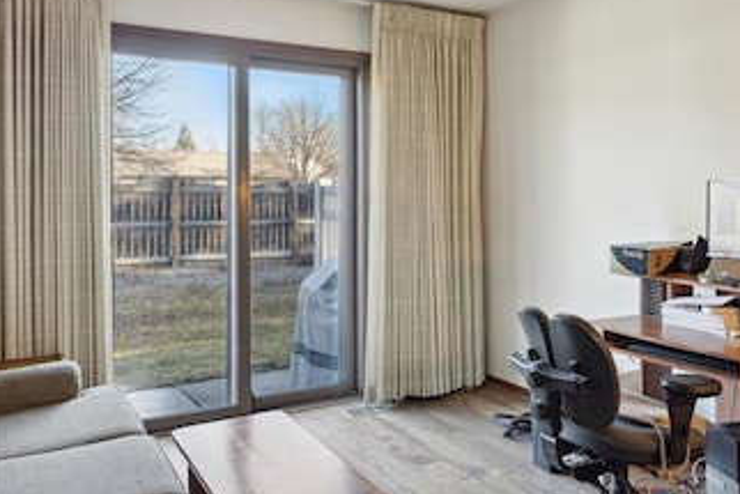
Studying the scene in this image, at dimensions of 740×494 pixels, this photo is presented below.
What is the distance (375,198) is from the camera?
13.8 ft

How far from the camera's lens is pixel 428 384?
14.5ft

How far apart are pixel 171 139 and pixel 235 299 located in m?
1.01

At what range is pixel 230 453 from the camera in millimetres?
2483

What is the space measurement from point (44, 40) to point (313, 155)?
1659 mm

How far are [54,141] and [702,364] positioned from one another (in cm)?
306

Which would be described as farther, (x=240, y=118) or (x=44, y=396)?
(x=240, y=118)

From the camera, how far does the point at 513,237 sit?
14.6ft

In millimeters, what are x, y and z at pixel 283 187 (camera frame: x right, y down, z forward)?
(-534, -385, 4188)

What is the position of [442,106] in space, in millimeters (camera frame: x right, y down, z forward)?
(486, -942, 4369)

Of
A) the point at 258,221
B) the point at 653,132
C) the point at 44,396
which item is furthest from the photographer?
the point at 258,221

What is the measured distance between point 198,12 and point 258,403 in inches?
91.7

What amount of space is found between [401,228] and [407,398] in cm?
110

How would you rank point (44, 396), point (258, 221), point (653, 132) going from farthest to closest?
1. point (258, 221)
2. point (653, 132)
3. point (44, 396)

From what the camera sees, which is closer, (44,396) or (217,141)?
(44,396)

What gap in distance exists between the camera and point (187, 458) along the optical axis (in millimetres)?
2484

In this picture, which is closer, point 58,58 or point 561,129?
point 58,58

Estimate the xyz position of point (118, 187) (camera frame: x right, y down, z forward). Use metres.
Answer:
(-1.39, -0.34, 3.75)

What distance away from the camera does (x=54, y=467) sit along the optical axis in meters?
2.29

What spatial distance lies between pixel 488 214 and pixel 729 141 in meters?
1.81

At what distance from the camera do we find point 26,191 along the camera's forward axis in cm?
326

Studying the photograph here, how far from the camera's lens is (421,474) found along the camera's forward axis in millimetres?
3321

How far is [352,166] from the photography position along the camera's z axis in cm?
437
